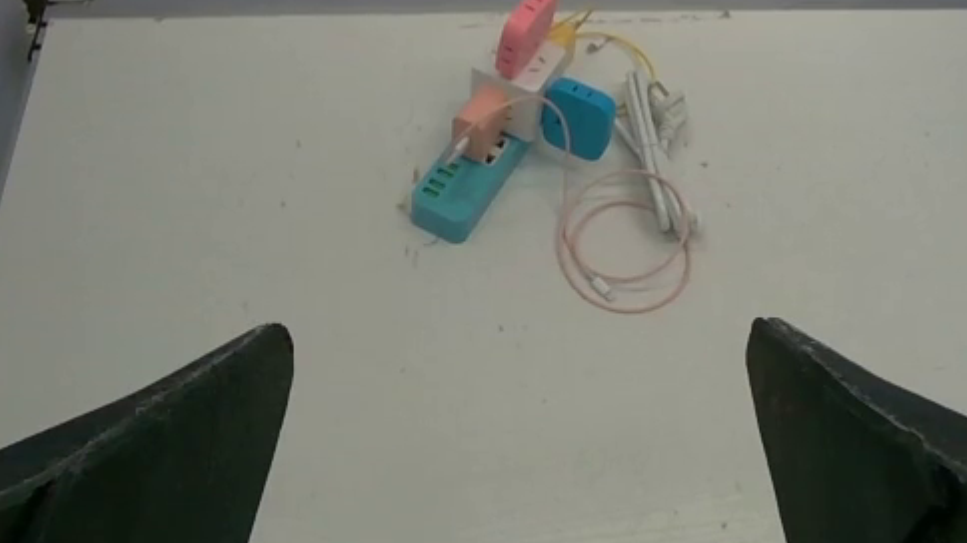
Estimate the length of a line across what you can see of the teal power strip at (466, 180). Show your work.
True size ≈ 5.1 cm
Endpoints: (440, 162), (493, 198)
Size in the image = √((493 − 440)² + (198 − 162)²) = 64 px
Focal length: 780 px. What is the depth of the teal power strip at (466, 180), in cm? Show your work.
Distance = focal length × true size / size in the image = 780 × 5.1 / 64 = 62.2 cm
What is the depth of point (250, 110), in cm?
66.3
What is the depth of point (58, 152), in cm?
60.9
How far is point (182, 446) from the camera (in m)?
0.102
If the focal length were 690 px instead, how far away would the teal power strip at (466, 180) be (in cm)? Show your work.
Distance = focal length × true size / size in the image = 690 × 5.1 / 64 = 55.0 cm
